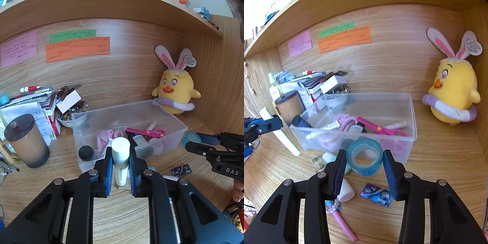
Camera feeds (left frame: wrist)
[INFO] proximity winner the white tube @ x=120, y=150 vs point x=58, y=37: the white tube @ x=120, y=150
[INFO] farther from viewpoint point x=65, y=183 vs point x=32, y=76: point x=32, y=76
[INFO] camera depth of point x=67, y=166: 0.24 m
[INFO] point x=43, y=60 camera depth: 0.26 m
[INFO] camera-to-point x=90, y=33 distance: 0.27 m
[INFO] estimated depth of point x=82, y=51: 0.30 m
